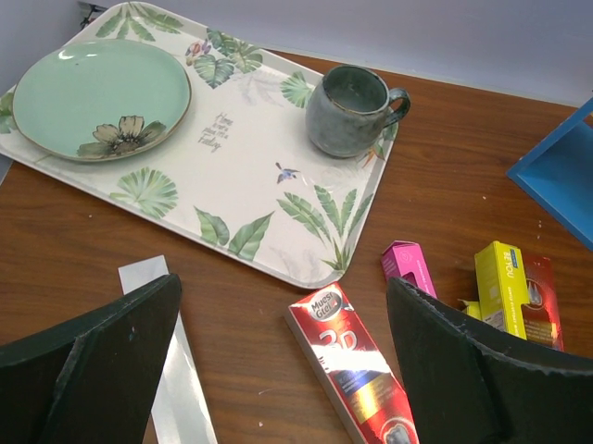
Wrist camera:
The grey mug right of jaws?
Yes
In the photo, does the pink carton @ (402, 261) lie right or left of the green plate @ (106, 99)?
Right
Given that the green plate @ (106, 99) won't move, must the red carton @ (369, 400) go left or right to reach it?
Left
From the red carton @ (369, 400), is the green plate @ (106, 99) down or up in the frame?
Up
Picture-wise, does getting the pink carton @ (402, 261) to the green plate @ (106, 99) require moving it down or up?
Up
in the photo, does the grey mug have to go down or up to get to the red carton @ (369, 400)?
Down
